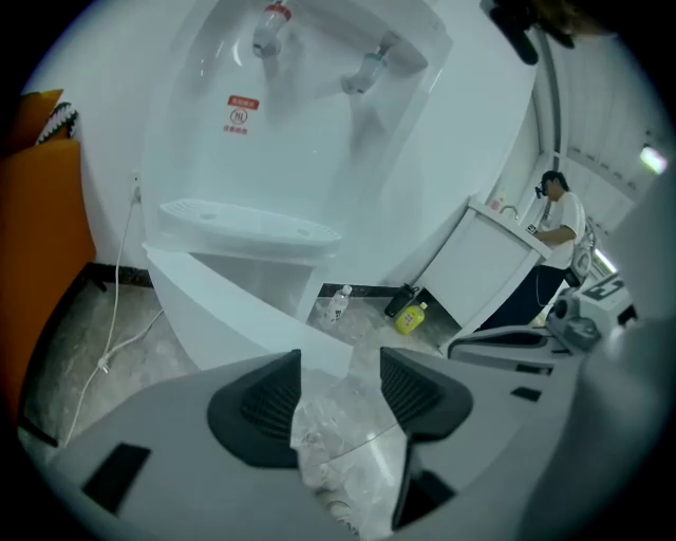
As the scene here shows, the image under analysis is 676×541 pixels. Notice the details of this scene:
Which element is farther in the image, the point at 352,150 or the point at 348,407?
the point at 348,407

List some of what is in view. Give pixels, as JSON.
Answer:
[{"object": "person", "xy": [556, 217]}]

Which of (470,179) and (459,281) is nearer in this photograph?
(470,179)

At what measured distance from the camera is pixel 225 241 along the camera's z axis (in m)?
0.147

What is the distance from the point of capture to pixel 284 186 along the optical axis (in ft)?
0.614

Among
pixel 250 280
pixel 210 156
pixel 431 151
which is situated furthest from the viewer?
pixel 431 151

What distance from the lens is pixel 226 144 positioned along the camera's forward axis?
0.421ft

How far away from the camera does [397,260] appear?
32.49 inches

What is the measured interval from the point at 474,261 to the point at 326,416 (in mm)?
1004

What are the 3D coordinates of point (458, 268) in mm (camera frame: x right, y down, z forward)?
(708, -21, 808)

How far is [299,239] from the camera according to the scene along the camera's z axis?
184 mm

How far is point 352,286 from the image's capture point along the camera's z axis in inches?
32.60

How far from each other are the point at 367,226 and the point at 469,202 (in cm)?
68.7

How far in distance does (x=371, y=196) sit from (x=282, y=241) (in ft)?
0.440

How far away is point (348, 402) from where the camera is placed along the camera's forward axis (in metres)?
0.443

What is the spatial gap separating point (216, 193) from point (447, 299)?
1.115m

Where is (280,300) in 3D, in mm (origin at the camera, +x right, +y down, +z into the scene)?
(-165, 80, 433)

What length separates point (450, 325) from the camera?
1.084m
